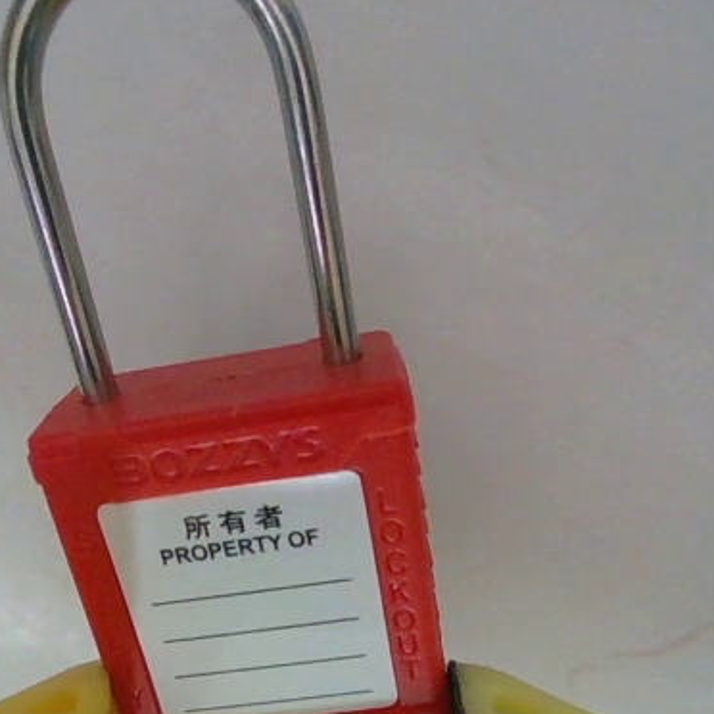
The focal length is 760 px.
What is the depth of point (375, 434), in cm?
7.2
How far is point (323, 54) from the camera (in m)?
0.12
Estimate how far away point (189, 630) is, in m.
0.08
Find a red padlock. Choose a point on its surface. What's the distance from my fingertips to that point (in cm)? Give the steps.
Where the fingertips would meet: at (289, 711), depth ≈ 9.4 cm
Red padlock: at (237, 498), depth ≈ 7.5 cm
Ahead = object depth - fingertip depth = 7.5 - 9.4 = -1.9 cm
Right of the fingertips ≈ -0.5 cm
Down from the fingertips ≈ -2.8 cm
Straight-line distance = √(ahead² + right² + down²) = √((-1.9)² + (-0.5)² + (-2.8)²) = 3.4 cm
